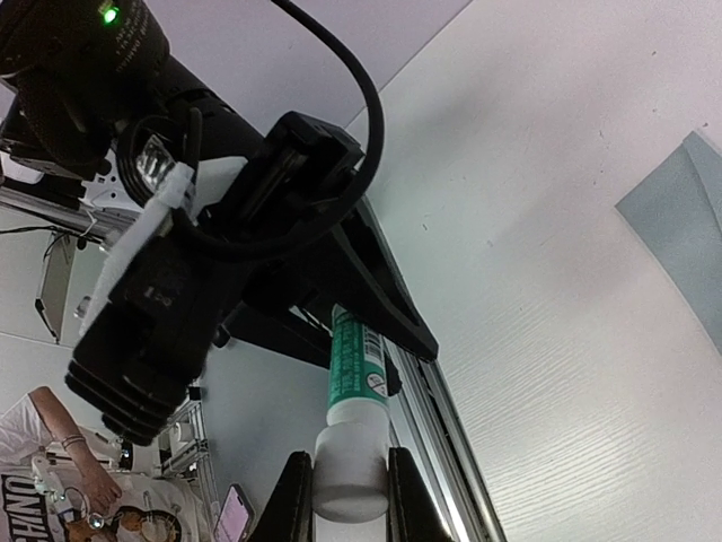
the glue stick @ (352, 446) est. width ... 0.018 m.
